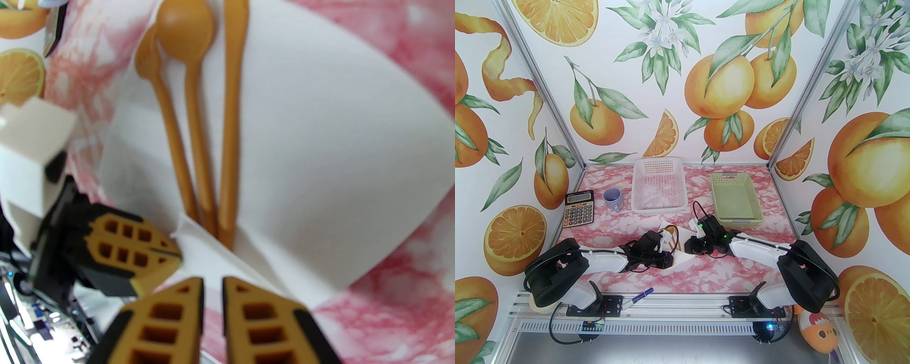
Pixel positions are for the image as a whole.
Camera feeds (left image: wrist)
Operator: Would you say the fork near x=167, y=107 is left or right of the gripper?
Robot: Should be left.
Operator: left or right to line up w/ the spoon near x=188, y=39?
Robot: Left, that's it.
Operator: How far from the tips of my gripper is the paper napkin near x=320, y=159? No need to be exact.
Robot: approx 7 cm
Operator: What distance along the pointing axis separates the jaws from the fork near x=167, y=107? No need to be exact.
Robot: 8 cm from the fingertips.
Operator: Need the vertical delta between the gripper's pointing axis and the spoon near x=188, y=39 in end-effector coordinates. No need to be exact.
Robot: It's 10 cm up.
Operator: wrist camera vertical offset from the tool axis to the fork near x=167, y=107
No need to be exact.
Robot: 6 cm up in the wrist view.
